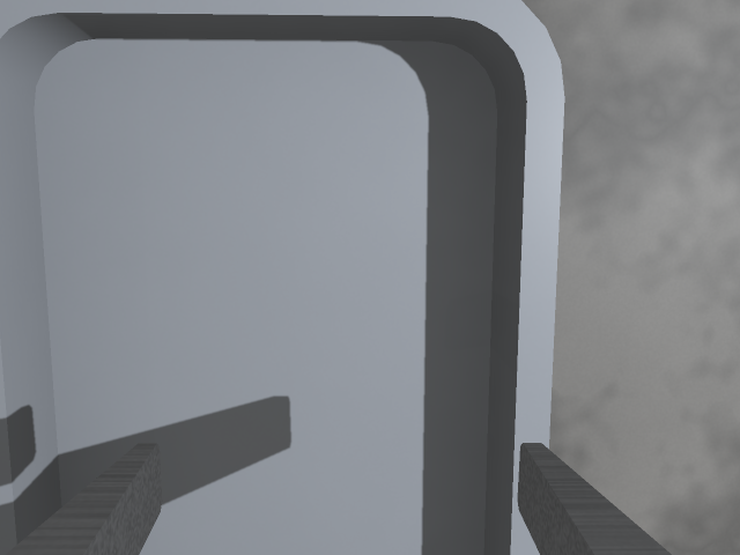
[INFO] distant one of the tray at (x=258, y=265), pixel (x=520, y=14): the tray at (x=258, y=265)
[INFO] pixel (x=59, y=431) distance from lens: 16.9 cm
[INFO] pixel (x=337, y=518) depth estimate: 17.7 cm
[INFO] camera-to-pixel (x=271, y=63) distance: 15.9 cm
